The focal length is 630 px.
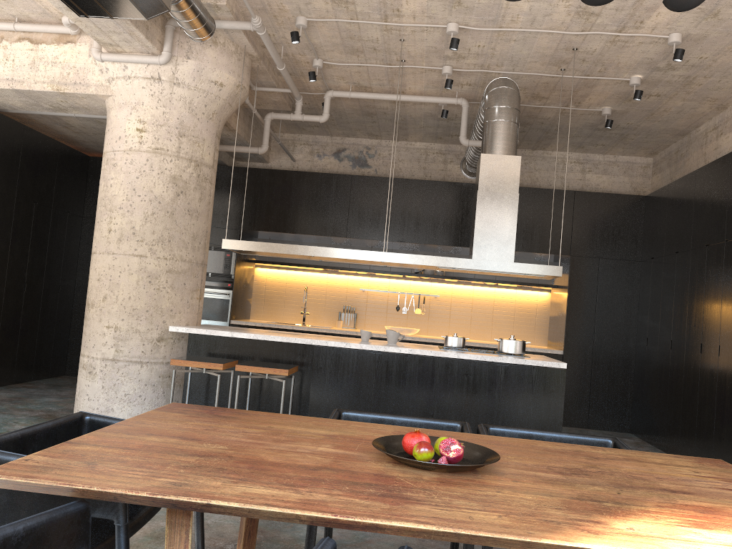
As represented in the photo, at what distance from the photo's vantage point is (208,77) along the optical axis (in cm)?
584

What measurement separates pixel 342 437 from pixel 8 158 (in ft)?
20.8

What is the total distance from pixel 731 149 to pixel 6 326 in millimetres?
8274

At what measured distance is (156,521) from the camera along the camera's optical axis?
3.47 meters

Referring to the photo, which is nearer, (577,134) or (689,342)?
(689,342)

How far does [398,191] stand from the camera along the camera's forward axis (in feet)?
27.5

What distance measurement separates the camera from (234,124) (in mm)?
7774

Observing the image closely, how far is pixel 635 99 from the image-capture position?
6.32 m

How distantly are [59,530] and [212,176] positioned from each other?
5028 millimetres

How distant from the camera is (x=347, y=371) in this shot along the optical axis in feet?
18.2

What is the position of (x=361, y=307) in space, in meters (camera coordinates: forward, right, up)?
(9.33, -0.07, -0.48)

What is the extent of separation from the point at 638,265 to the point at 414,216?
2911mm

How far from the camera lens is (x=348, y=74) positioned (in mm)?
6946

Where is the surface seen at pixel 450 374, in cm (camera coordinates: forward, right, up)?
(546, 73, -87)

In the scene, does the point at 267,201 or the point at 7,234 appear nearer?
the point at 7,234

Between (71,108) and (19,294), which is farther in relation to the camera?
(19,294)

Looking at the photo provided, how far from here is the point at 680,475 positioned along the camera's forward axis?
2311 mm

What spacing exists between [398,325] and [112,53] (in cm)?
533

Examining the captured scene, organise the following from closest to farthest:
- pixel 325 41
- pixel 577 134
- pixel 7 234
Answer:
pixel 325 41 < pixel 7 234 < pixel 577 134

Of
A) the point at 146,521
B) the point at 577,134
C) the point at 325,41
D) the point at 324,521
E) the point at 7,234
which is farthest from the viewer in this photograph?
the point at 577,134

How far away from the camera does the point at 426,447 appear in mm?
2090

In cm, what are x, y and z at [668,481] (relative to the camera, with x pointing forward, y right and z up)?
(219, 104, -71)

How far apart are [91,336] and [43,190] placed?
9.60 ft
